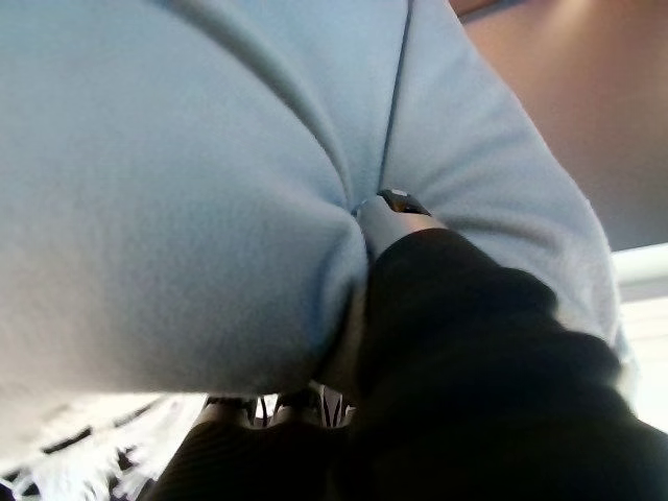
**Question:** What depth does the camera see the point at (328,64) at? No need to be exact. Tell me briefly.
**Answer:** 10 centimeters from the camera.

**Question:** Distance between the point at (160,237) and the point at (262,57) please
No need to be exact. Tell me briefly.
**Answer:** About 5 centimeters.

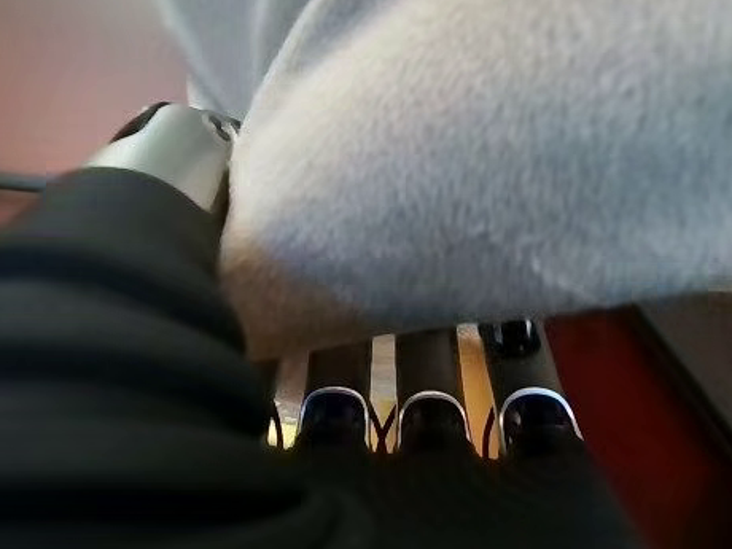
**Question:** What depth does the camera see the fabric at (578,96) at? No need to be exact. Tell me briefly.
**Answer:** 6 centimeters from the camera.

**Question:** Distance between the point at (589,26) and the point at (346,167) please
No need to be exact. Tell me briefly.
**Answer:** About 4 centimeters.

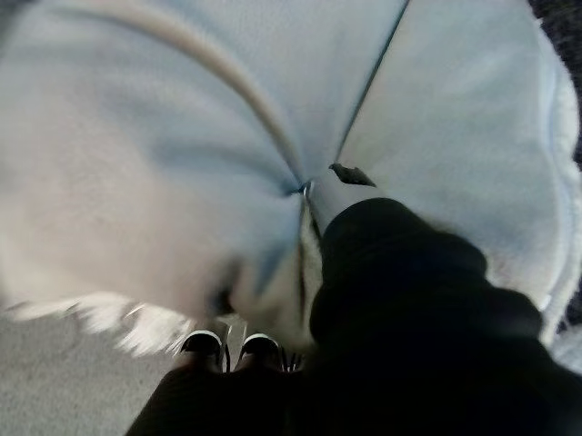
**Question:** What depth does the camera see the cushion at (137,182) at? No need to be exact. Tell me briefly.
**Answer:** 9 centimeters from the camera.

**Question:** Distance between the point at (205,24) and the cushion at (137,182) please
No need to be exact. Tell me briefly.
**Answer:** About 6 centimeters.

